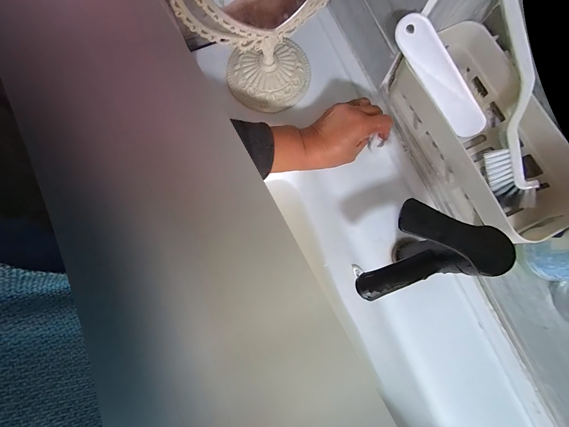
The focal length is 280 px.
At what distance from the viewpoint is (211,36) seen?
32.9 centimetres

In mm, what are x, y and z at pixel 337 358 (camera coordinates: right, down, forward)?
(82, 226, 441)

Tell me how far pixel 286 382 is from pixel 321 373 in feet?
0.183

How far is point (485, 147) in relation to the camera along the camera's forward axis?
0.370m

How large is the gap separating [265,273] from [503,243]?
363 millimetres

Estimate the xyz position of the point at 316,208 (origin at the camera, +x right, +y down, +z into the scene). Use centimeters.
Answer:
(5.5, -0.8, 49.6)

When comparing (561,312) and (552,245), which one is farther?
(561,312)

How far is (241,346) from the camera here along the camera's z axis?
1.551 ft

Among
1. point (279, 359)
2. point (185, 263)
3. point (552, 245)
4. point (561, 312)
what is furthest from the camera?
point (185, 263)

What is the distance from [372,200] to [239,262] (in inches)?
10.41

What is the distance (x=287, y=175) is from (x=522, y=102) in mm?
321

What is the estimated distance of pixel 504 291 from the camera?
13.57 inches

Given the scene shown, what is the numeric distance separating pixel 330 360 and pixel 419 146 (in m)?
0.341

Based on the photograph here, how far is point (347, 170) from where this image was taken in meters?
0.459

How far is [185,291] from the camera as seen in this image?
49.6 centimetres

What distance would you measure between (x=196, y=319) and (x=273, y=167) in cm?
30.8

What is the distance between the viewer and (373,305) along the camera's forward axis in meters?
0.452

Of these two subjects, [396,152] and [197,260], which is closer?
[396,152]

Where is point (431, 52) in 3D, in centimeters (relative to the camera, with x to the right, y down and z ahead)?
(16.3, -17.7, 31.5)

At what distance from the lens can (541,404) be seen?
1.096 feet

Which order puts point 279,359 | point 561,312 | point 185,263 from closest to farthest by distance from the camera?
point 561,312 → point 279,359 → point 185,263

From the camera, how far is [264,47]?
1.252 feet
